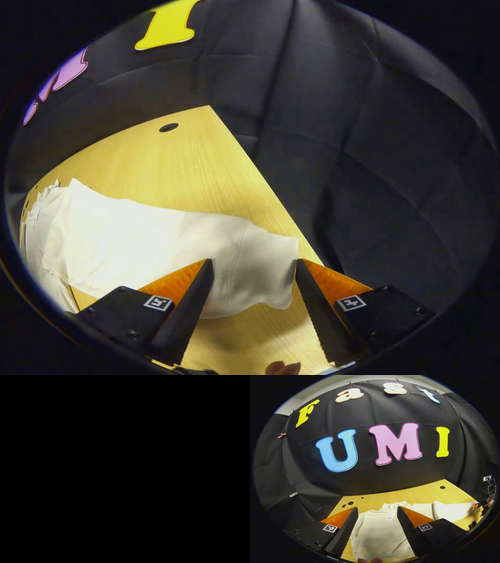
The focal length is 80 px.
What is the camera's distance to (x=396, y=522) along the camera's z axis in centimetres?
35.8

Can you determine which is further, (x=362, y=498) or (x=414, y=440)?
(x=362, y=498)

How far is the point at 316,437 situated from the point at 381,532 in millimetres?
840

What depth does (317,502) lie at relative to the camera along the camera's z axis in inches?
26.00

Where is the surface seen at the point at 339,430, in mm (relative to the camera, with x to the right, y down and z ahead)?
(-247, -309, 494)

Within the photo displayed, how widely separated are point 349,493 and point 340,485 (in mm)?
126

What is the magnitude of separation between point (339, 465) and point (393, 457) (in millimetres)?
405

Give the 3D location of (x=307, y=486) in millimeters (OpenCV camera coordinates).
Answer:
(-689, 204, 627)

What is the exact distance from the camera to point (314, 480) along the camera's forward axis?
25.69 inches

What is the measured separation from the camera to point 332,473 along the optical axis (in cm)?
62.6

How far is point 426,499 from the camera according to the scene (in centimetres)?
47.8

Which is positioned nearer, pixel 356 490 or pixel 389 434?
pixel 389 434

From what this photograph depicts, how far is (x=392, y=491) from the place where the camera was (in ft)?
2.35

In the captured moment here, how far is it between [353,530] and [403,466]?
0.59 meters

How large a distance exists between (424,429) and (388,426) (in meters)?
0.27

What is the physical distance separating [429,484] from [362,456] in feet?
2.18

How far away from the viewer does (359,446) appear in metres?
0.54

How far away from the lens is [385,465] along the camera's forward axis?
1.968ft

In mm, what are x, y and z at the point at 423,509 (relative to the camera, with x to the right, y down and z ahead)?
(297, 278, 386)

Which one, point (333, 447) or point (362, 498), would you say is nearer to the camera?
point (333, 447)

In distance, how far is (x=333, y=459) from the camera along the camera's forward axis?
0.57 meters
